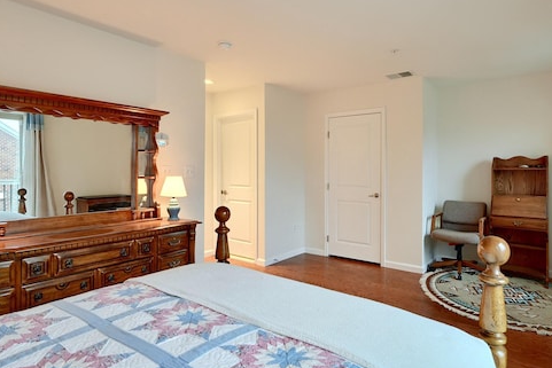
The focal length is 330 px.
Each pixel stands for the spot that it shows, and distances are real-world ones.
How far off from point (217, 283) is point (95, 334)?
561mm

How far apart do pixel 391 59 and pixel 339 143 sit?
1.63 metres

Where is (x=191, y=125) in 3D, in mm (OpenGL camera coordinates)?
(-859, 608, -3461)

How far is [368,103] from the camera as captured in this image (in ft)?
14.4

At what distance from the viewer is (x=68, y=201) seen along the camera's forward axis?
268 centimetres

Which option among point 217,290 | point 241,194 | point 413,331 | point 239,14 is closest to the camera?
point 413,331

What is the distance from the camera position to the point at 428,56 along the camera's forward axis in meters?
3.17

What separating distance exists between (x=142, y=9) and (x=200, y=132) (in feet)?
4.45

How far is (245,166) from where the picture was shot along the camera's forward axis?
472 centimetres

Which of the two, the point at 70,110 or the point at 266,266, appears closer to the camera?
the point at 70,110

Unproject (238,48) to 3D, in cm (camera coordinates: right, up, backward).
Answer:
(-34, 127, -307)

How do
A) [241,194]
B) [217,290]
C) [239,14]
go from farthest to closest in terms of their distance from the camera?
[241,194]
[239,14]
[217,290]

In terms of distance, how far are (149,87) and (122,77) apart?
0.25 m

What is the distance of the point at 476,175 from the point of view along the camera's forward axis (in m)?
4.21

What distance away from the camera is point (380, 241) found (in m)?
4.40

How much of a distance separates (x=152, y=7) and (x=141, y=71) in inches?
33.0

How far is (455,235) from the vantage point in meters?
3.72

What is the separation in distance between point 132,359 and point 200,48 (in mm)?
2752

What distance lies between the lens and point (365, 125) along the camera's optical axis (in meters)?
4.44

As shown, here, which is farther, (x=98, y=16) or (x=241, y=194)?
(x=241, y=194)

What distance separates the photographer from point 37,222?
2.53 metres

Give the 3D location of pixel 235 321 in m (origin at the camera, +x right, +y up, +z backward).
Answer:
(-0.14, -0.50, -1.26)

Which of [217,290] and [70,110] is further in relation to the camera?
[70,110]
